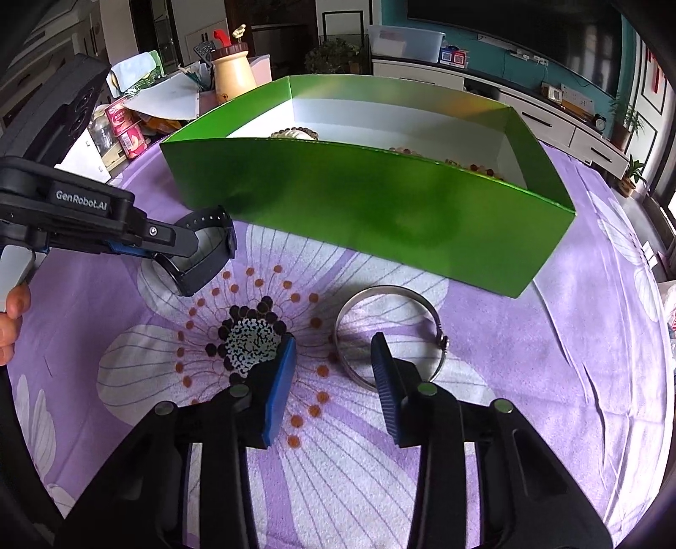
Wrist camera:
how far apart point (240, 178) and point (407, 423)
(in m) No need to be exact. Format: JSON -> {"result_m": 0.16}
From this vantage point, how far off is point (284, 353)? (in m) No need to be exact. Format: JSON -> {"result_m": 0.10}
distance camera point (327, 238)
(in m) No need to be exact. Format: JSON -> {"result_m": 0.17}
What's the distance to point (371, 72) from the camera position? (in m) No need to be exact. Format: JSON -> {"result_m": 1.35}
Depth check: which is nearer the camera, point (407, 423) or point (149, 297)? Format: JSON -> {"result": "point (407, 423)"}
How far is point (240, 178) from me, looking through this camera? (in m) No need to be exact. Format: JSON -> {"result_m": 0.15}
